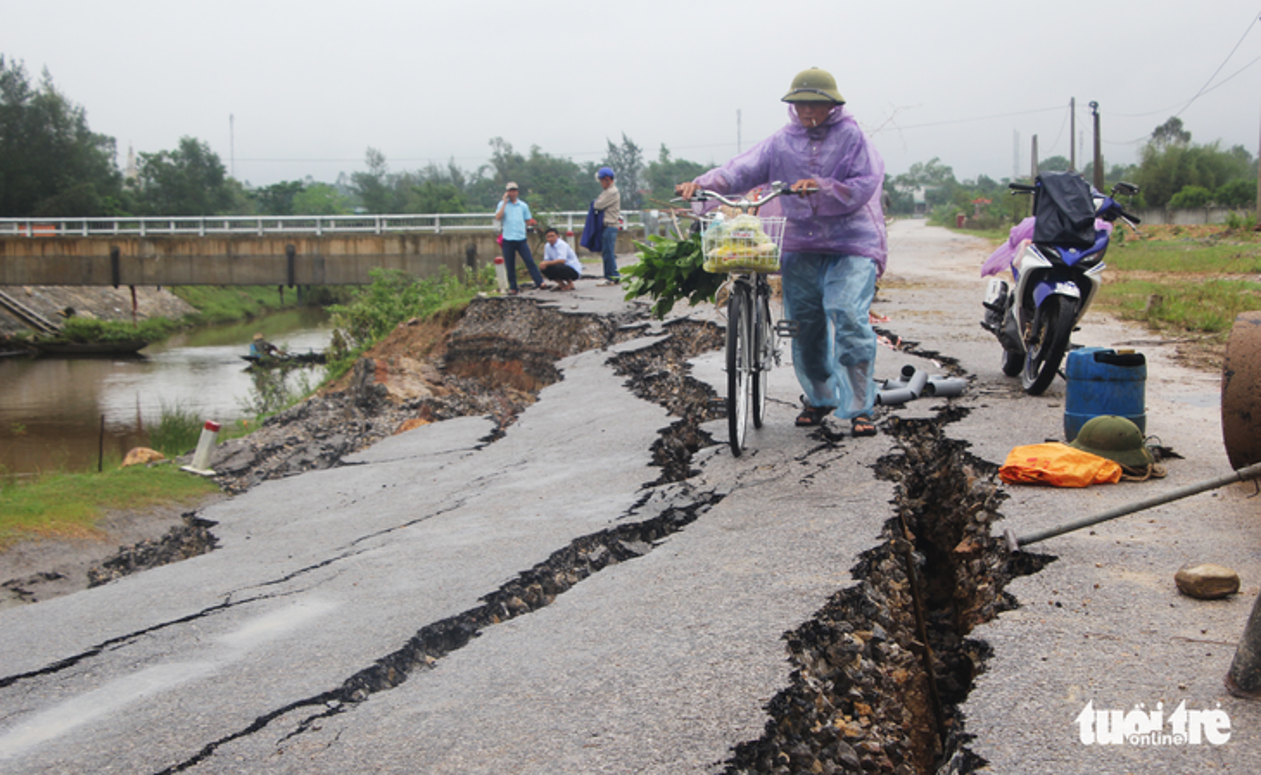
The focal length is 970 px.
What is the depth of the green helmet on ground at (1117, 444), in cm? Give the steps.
Opposite edges: (1078, 432), (1154, 461)
Actual span ≈ 37.9 cm
Apparent span = √((1154 - 1078)² + (461 - 432)²) = 81 px
Distance from the camera = focal length × actual span / apparent span = 970 × 37.9 / 81 = 453.9 cm
